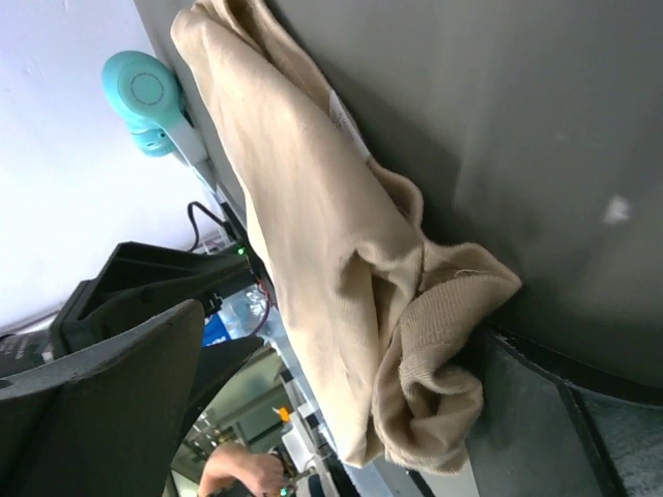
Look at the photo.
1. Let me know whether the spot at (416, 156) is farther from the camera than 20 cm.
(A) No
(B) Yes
A
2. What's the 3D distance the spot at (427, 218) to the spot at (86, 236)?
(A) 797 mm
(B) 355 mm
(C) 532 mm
A
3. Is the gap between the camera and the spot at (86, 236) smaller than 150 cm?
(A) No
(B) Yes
B
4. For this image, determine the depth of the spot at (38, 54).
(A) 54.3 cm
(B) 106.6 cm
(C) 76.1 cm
A
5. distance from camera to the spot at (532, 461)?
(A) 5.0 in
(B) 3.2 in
B
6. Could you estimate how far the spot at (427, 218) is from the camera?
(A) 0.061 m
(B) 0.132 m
B
